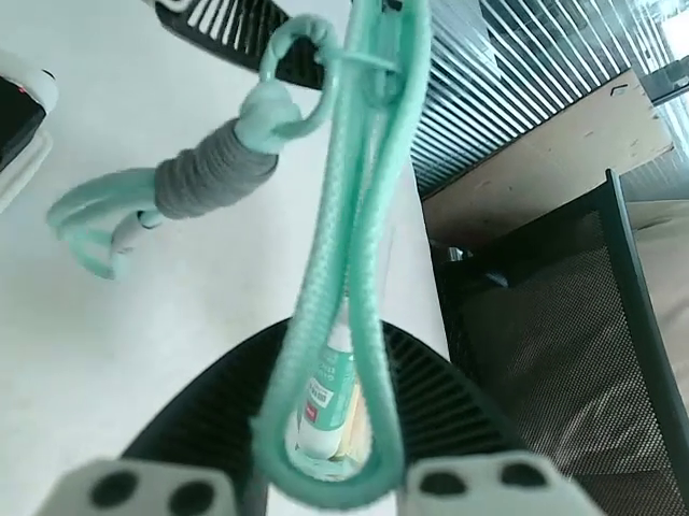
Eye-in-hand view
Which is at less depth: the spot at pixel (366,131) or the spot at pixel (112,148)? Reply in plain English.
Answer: The spot at pixel (366,131) is nearer the lens.
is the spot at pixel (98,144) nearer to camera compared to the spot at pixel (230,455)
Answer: No
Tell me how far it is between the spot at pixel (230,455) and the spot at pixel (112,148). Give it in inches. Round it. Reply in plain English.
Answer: My estimate is 14 inches.
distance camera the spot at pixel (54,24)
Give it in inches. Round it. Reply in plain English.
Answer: The spot at pixel (54,24) sits about 14 inches away.
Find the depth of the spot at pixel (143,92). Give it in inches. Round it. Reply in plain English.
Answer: It's roughly 16 inches from the lens.
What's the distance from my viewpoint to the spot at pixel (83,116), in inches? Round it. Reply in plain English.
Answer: Looks like 14 inches.
